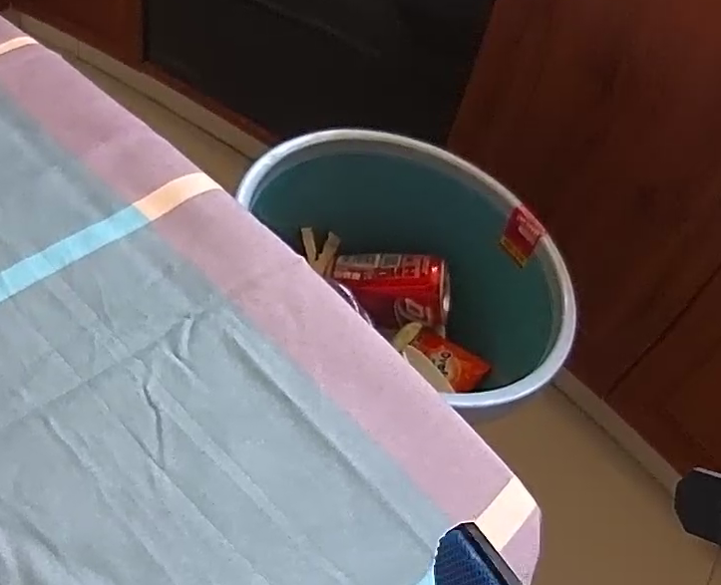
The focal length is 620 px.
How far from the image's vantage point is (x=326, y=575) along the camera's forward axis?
191mm

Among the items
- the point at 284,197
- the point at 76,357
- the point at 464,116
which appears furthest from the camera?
the point at 464,116

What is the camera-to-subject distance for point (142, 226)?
0.271 m

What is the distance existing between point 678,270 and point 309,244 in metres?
0.458

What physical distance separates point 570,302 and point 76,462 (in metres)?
0.321

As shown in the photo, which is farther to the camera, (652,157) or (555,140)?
(555,140)

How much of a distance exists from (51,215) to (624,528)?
2.802 feet

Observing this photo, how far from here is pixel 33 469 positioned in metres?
0.184

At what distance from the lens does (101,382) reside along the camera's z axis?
0.702 ft

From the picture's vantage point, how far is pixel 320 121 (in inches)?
35.36

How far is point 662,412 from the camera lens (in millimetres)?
765

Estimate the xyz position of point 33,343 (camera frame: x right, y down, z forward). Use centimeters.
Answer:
(-12.8, 1.9, 21.6)

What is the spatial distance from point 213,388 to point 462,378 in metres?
0.282

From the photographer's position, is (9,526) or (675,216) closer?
(9,526)

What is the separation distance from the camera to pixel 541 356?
0.382 metres

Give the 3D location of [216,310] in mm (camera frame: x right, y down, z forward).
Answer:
(-59, 7, 249)

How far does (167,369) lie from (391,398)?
9.0 centimetres

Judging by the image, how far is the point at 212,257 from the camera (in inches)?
10.56

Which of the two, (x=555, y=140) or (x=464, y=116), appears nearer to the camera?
(x=555, y=140)

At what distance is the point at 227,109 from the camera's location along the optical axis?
3.305 feet

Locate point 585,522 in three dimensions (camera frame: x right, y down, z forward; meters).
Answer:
(0.338, 0.306, 0.791)

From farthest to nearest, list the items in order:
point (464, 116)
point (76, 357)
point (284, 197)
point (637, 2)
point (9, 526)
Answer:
point (464, 116) → point (637, 2) → point (284, 197) → point (76, 357) → point (9, 526)

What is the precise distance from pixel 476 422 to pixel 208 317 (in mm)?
164
